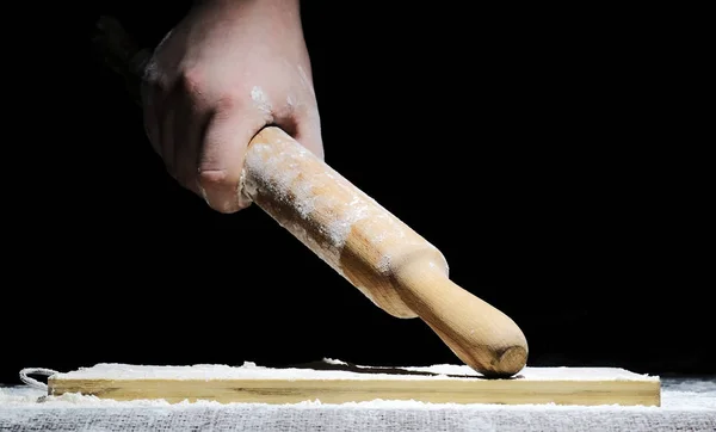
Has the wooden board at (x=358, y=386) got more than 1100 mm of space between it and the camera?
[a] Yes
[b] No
b
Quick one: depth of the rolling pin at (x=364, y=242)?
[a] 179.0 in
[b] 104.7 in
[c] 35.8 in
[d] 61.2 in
c
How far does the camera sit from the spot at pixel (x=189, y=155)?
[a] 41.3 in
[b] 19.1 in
a
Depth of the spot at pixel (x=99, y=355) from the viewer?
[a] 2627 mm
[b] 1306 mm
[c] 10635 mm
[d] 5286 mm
b
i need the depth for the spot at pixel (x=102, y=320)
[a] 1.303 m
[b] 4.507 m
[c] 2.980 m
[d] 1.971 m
a
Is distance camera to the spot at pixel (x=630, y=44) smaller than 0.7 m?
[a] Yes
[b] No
b
